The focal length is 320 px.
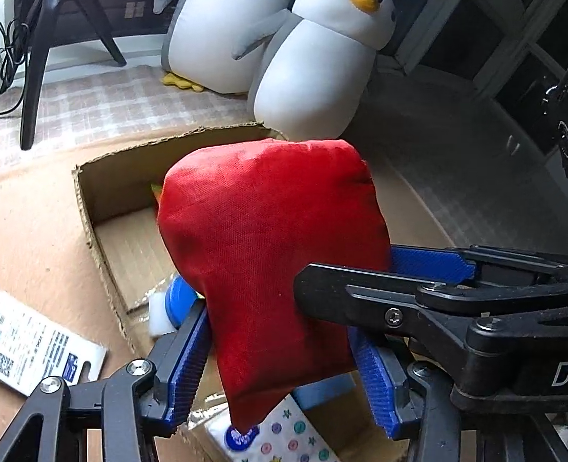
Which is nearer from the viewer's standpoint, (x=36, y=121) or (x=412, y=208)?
(x=36, y=121)

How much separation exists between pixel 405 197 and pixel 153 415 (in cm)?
37.9

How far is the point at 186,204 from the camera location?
9.9 cm

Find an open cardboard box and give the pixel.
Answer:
[96,222]

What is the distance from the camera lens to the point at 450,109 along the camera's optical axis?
2.297 ft

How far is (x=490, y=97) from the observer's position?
116.4 centimetres

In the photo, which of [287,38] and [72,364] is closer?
[72,364]

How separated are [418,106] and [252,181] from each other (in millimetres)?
634

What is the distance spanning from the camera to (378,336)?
0.09 m

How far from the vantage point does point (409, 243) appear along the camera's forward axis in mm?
334

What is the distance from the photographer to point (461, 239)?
38.4cm

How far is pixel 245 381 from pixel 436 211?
0.38 m

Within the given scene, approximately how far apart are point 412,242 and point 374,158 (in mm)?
131

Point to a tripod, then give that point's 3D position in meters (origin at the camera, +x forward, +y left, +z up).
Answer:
(44,43), at (0.192, 0.226, 0.175)

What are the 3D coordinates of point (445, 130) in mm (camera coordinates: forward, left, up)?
(592, -349, 214)

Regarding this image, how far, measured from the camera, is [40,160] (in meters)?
0.23

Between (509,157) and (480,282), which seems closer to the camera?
(480,282)

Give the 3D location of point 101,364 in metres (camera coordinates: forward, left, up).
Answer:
(0.166, 0.117, -0.087)

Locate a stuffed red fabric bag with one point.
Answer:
(275, 243)

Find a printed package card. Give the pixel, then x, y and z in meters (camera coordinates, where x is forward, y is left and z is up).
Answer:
(29, 340), at (0.144, 0.163, -0.072)

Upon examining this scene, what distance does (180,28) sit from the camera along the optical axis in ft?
1.00
